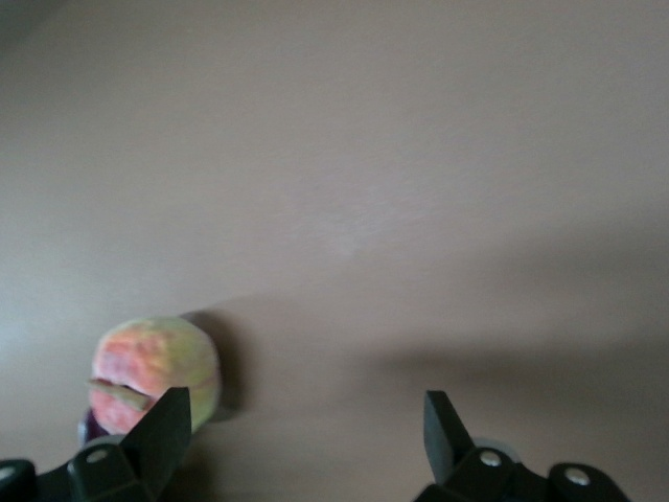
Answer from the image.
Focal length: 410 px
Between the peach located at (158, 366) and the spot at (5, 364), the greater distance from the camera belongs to the spot at (5, 364).
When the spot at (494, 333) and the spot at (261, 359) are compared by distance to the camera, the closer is the spot at (494, 333).
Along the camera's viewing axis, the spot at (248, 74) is 25.7 centimetres out.
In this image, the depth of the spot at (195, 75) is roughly 27.2 centimetres.
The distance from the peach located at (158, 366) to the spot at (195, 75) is 19.0 centimetres.
